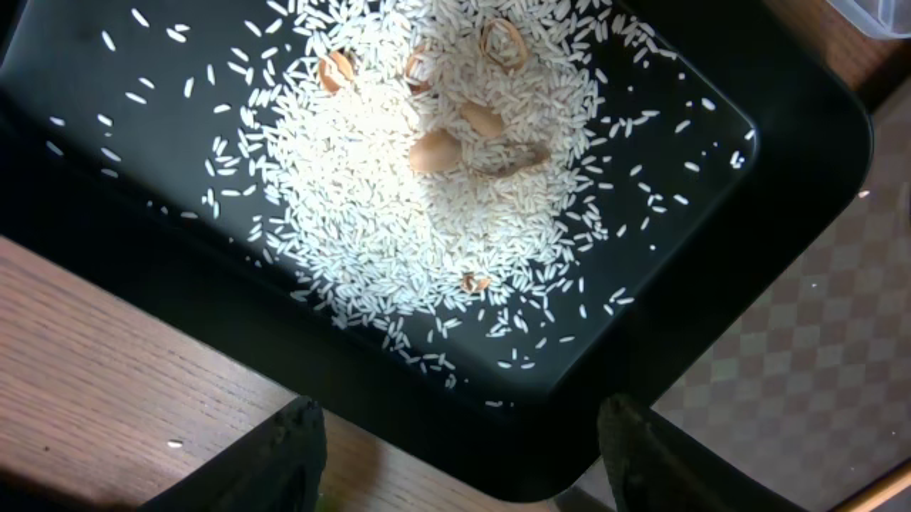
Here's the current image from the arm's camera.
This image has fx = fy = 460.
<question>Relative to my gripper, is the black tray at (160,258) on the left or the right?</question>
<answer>left</answer>
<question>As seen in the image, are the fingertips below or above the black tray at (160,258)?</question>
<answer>below</answer>
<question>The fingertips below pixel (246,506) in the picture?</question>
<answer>no</answer>
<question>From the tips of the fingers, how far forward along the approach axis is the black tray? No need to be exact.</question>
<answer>0.08 m</answer>
